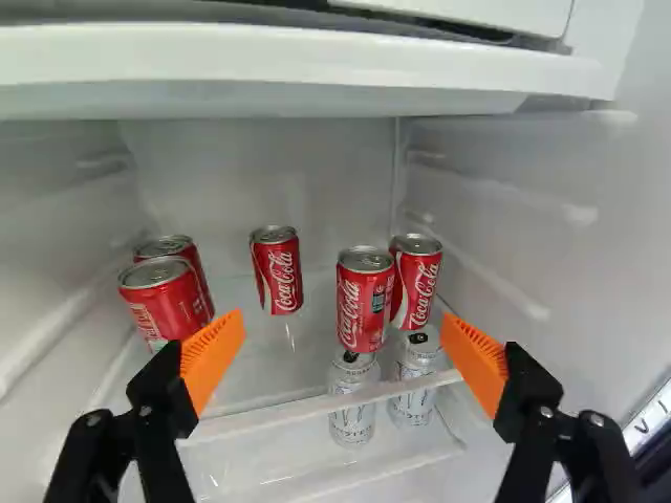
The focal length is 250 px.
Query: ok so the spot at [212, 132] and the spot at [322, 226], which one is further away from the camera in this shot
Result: the spot at [322, 226]
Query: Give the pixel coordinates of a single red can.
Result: [278, 276]
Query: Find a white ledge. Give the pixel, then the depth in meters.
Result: [314, 68], 0.095 meters
